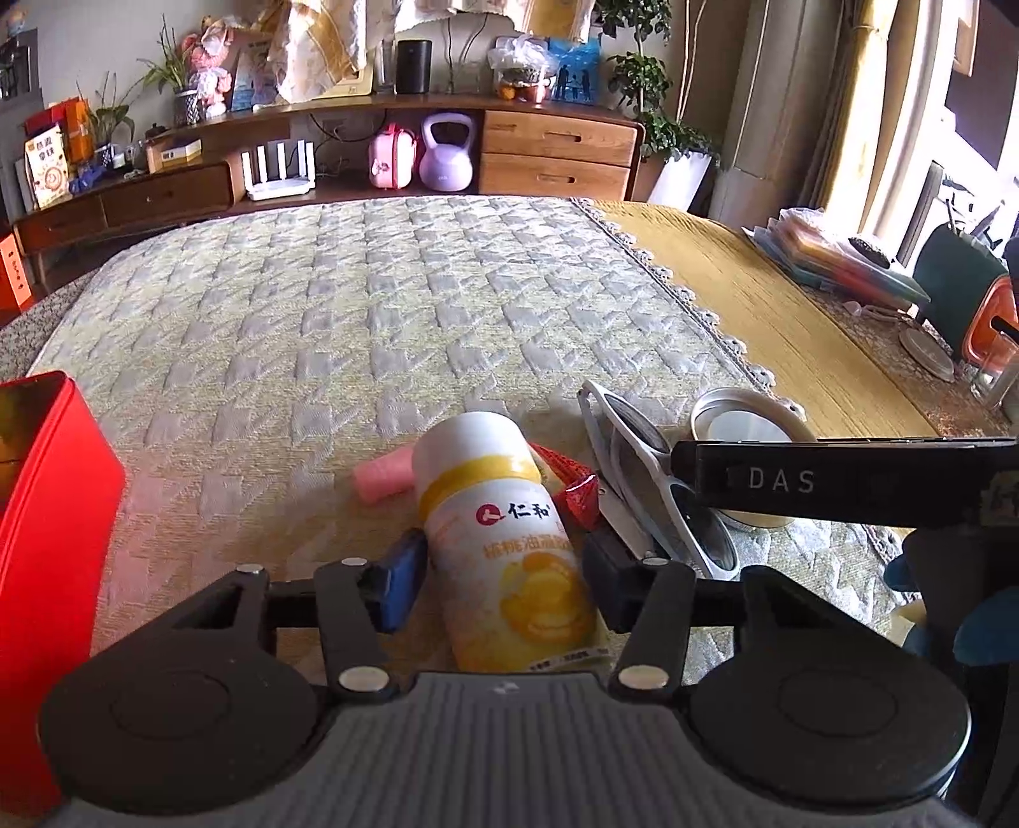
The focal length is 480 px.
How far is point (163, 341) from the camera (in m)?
0.257
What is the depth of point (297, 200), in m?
1.373
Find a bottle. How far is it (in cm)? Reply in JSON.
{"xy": [518, 607], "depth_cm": 11.4}
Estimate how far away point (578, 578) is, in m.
0.123
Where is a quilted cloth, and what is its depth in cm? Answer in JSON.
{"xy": [246, 357], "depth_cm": 25.1}
